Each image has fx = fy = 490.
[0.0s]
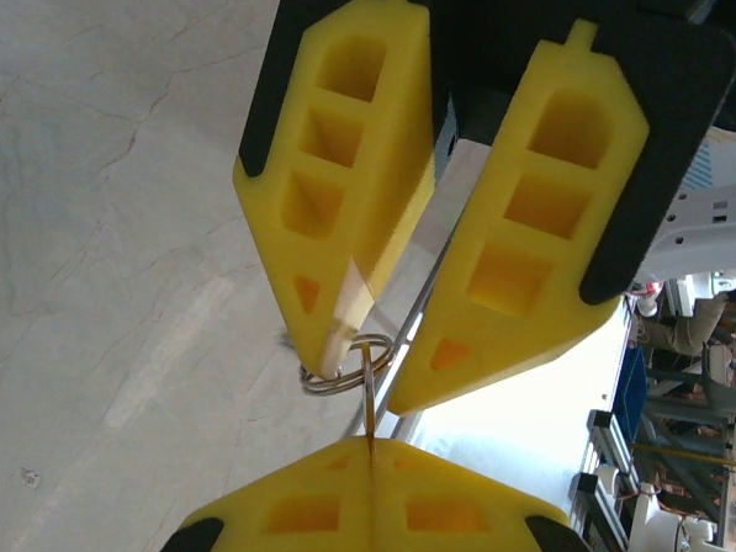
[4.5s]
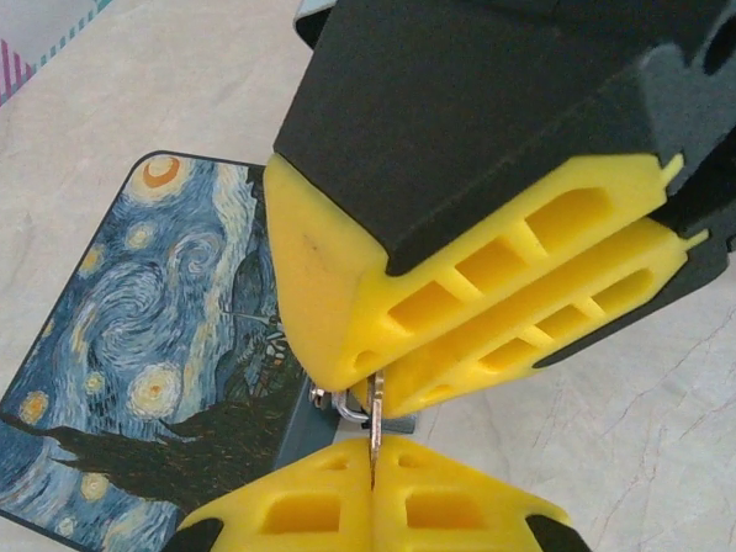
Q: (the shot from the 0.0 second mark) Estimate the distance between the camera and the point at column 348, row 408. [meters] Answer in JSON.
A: {"value_m": 0.357}
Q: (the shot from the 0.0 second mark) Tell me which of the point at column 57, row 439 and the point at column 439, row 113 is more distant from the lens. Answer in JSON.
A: {"value": "point at column 57, row 439"}
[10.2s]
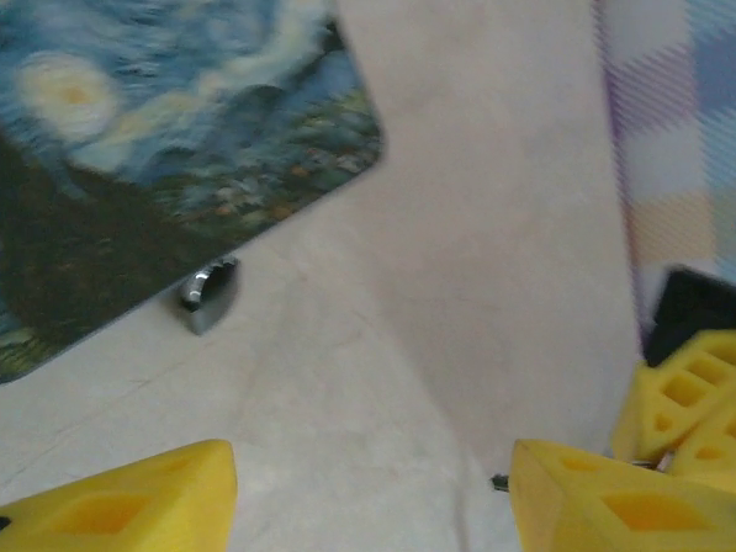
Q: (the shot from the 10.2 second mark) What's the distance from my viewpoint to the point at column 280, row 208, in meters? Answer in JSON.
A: {"value_m": 0.176}
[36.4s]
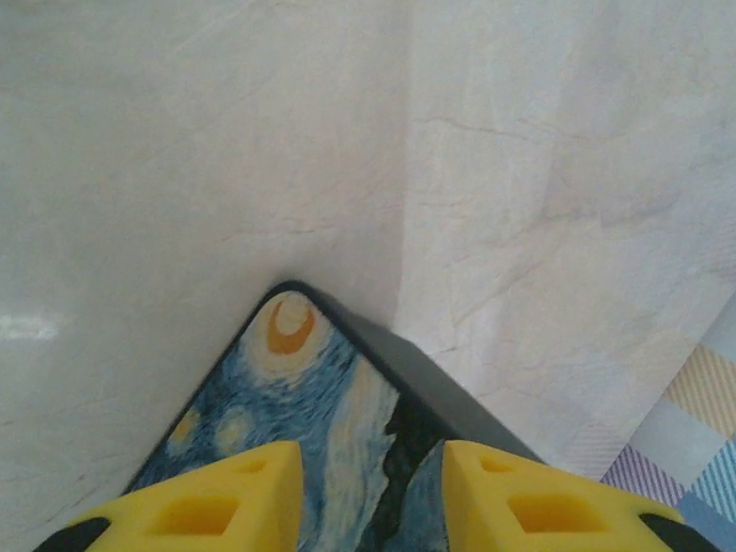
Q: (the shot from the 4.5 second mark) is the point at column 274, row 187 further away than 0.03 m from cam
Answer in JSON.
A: {"value": true}
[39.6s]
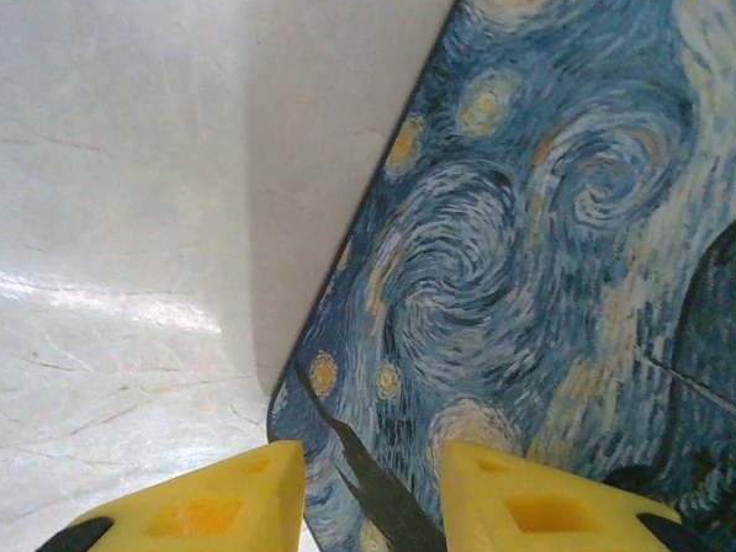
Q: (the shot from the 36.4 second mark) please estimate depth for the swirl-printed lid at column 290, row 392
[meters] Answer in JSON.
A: {"value_m": 0.142}
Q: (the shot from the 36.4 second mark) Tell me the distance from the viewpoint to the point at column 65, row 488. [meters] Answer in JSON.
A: {"value_m": 0.158}
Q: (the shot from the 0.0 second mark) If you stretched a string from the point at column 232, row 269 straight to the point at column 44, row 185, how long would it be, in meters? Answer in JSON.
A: {"value_m": 0.101}
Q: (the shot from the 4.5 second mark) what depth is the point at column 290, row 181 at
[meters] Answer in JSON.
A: {"value_m": 0.069}
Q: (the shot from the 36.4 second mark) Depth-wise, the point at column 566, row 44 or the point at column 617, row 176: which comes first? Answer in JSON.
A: {"value": "point at column 566, row 44"}
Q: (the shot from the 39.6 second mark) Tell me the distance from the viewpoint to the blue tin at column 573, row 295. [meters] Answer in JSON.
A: {"value_m": 0.082}
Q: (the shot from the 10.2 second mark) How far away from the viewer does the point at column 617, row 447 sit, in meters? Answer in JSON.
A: {"value_m": 0.154}
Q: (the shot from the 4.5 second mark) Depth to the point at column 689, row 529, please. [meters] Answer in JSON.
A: {"value_m": 0.205}
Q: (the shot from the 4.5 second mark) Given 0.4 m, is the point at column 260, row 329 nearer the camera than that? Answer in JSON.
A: {"value": true}
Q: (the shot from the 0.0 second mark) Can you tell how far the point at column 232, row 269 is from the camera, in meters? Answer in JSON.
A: {"value_m": 0.281}
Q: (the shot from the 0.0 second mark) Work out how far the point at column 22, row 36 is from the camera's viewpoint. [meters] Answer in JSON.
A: {"value_m": 0.204}
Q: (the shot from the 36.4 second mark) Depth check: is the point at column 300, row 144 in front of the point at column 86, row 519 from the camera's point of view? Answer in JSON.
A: {"value": false}
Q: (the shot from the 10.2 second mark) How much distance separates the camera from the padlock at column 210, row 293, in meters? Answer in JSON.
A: {"value_m": 0.204}
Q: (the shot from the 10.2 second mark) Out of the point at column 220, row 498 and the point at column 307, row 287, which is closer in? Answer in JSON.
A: {"value": "point at column 220, row 498"}
